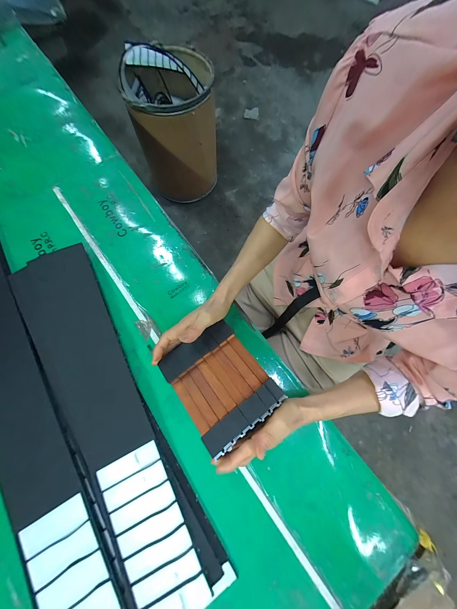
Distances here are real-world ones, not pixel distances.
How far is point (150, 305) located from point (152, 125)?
2.793ft

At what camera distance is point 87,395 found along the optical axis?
337 mm

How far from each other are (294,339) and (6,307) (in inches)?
21.63

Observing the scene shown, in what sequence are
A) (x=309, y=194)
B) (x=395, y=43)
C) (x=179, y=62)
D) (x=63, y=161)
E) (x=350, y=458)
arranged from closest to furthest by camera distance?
(x=395, y=43), (x=309, y=194), (x=350, y=458), (x=63, y=161), (x=179, y=62)

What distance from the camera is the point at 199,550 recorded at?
0.945 feet

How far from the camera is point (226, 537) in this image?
12.24 inches

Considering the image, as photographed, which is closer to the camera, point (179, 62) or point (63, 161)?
point (63, 161)

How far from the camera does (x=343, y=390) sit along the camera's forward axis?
12.83 inches

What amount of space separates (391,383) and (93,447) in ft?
1.43

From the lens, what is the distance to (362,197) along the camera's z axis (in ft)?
0.64

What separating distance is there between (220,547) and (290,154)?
1800mm

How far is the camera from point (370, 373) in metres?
0.33

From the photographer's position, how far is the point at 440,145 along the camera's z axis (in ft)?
0.42

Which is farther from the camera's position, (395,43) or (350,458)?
(350,458)

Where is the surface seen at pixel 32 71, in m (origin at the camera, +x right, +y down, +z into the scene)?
(-0.493, -0.584, 0.540)

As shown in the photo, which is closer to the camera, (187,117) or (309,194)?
(309,194)

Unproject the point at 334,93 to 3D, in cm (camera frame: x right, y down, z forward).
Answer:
(9.0, -17.9, 18.2)

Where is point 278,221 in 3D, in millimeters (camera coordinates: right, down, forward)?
(83, -138, 357)

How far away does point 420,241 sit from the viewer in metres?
0.18

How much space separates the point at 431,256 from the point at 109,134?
6.253ft

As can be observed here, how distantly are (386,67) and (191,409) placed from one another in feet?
1.28

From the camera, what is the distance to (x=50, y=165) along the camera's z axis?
47.7cm

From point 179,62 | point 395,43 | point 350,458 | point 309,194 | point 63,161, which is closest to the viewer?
point 395,43
